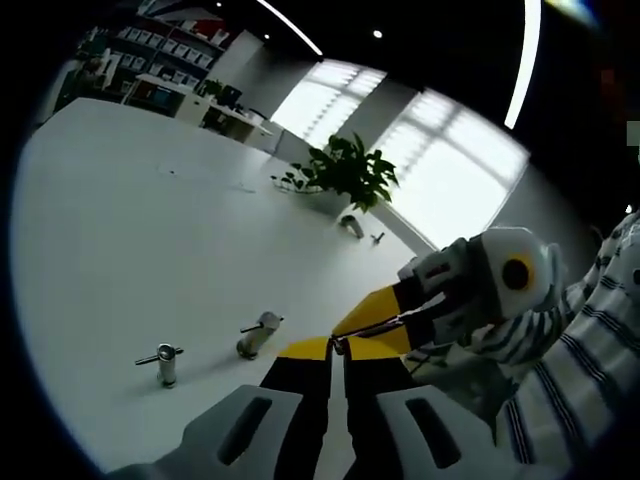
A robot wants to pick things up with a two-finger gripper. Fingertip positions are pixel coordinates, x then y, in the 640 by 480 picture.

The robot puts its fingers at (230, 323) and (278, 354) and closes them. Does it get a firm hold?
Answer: Yes

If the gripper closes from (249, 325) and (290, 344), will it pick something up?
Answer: No

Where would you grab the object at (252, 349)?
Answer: [[251, 312], [255, 361]]

